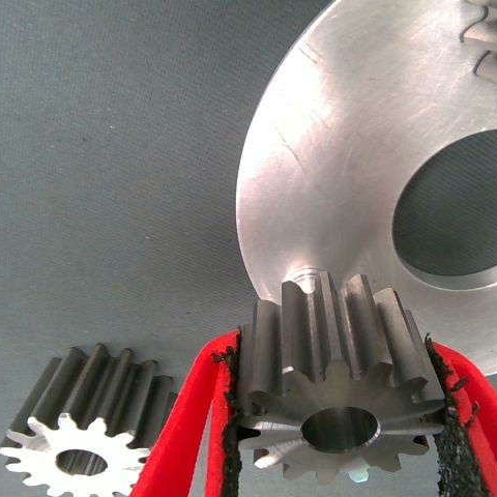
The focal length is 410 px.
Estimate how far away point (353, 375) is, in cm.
7.4
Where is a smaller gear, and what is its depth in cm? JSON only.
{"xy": [84, 432], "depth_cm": 12.5}
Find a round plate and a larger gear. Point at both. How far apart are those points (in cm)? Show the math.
Round plate: pixel (376, 88), depth ≈ 9.6 cm
Larger gear: pixel (340, 390), depth ≈ 7.5 cm
Offset across the image ≈ 6.6 cm
Depth offset = 9.6 - 7.5 = 2.1 cm
Total distance = sqrt(offset across the image^2 + depth offset^2) = sqrt(6.6^2 + 2.1^2) = 6.9 cm
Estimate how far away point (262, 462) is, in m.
0.09
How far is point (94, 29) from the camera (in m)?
0.09
